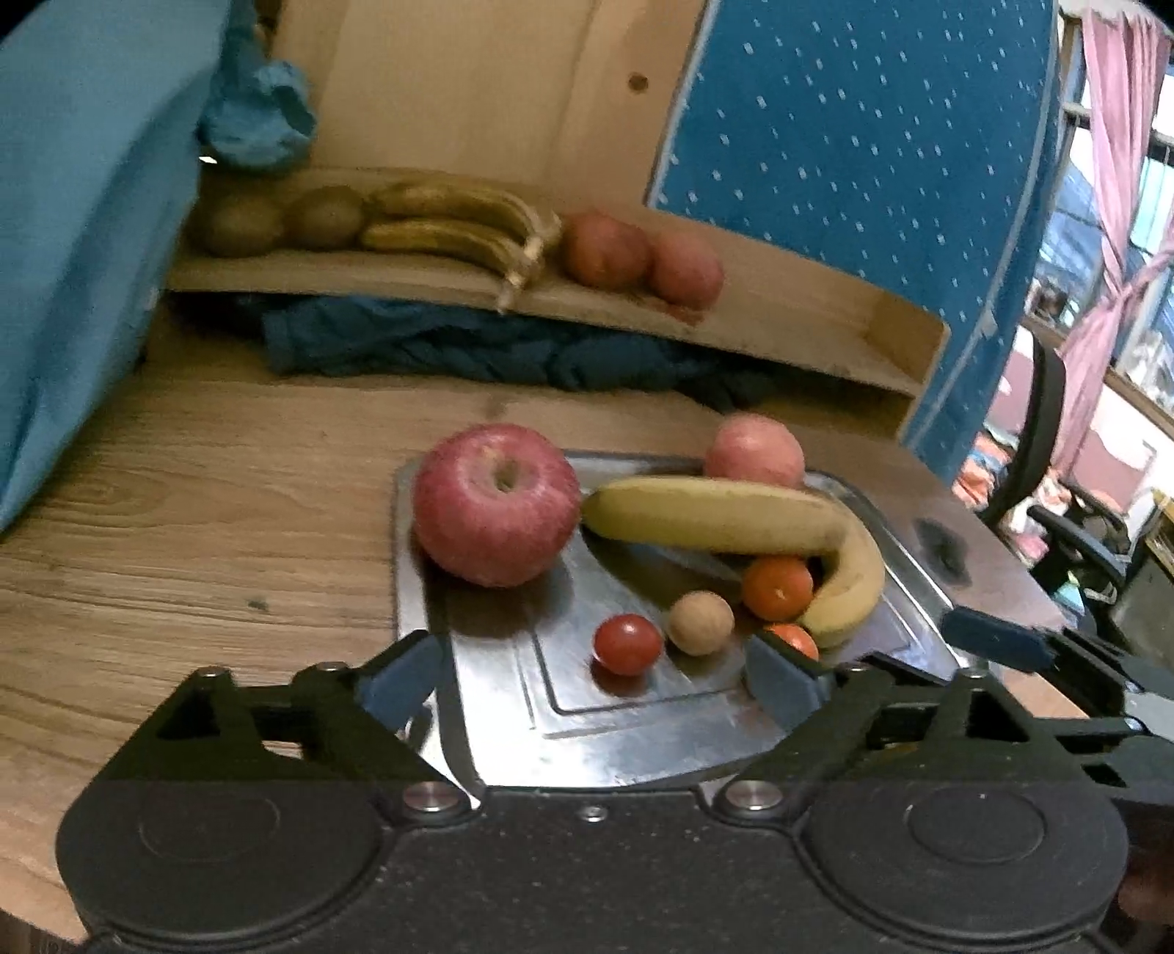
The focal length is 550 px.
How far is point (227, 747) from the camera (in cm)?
6.1
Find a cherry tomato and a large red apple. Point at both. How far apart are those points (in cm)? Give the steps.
Cherry tomato: pixel (629, 643), depth ≈ 19.5 cm
Large red apple: pixel (495, 498), depth ≈ 19.6 cm
Offset across the image ≈ 7.1 cm
Depth offset = 19.6 − 19.5 = 0.1 cm
Total distance = √(offset across the image² + depth offset²) = √(7.1² + 0.1²) = 7.1 cm
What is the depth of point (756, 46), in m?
0.34
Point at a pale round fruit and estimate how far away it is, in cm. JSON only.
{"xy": [756, 448], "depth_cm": 26.4}
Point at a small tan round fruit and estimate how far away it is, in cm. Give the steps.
Position in the image: (698, 617)
Opposite edges: (700, 591), (700, 655)
Size in the image = 655 − 591 = 64 px
True size ≈ 2.6 cm
Distance from the camera = focal length × true size / size in the image = 550 × 2.6 / 64 = 22.3 cm
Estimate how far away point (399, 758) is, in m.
0.07
